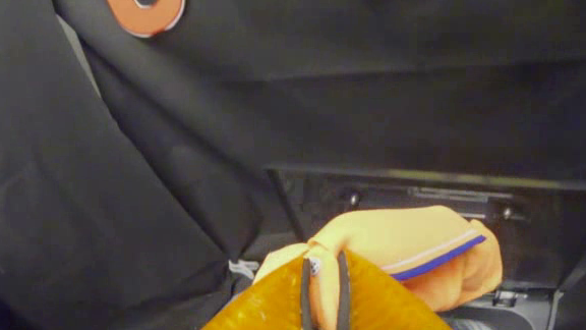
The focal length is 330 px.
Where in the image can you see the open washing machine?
[519,327]

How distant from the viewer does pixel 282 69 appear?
0.583 m

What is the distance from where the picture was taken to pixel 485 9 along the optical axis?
34.6 centimetres

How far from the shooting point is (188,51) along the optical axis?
631 millimetres

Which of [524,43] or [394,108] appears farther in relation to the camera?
[394,108]

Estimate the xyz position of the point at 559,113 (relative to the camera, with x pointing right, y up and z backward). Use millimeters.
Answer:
(461, 87, -425)

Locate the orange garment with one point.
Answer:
(411, 250)

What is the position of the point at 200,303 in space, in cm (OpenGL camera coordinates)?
(-43.5, -73.6, -134.4)

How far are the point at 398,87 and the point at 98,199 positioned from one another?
926mm

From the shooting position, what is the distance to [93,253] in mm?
948

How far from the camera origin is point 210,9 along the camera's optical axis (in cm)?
52.9

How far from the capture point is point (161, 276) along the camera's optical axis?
1.174 metres

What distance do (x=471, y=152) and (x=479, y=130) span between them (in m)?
0.065

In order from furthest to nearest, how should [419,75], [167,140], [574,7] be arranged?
[167,140] > [419,75] > [574,7]

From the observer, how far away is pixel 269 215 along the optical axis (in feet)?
3.660

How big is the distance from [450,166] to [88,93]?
37.25 inches

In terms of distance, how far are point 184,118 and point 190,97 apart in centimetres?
6.7

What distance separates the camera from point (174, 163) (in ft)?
3.185

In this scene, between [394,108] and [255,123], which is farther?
[255,123]
